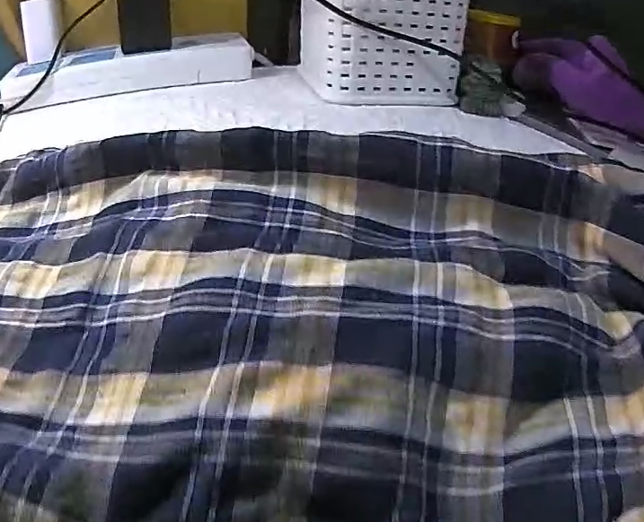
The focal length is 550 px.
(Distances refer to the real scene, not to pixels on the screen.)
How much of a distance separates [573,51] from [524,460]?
34.2 cm

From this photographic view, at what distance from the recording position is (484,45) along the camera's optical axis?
416mm

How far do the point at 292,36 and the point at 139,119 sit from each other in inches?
5.93

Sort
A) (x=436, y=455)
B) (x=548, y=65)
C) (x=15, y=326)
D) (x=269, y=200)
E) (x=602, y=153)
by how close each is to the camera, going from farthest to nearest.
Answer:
(x=548, y=65) > (x=602, y=153) > (x=269, y=200) > (x=15, y=326) > (x=436, y=455)

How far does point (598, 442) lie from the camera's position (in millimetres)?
120

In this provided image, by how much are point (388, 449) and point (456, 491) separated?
0.02m

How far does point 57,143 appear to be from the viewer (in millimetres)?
308

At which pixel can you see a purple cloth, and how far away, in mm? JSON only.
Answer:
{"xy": [595, 79], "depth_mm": 328}

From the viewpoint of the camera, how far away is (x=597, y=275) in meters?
0.17

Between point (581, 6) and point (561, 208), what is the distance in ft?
1.15

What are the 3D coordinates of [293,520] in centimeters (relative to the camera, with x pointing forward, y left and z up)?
(10.1, 0.5, -5.1)

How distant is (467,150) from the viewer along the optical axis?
0.591 ft

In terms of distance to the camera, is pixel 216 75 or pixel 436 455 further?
pixel 216 75

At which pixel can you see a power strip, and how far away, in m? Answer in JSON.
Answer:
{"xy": [128, 66], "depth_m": 0.372}

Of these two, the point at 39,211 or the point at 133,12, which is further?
the point at 133,12

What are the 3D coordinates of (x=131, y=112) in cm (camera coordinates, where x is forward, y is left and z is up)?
(34.4, 12.0, 10.3)

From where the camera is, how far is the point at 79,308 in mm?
152

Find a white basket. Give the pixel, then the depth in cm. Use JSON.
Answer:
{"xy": [379, 25], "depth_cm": 32.9}

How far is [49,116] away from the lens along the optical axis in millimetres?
349

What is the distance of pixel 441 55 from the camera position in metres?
0.35
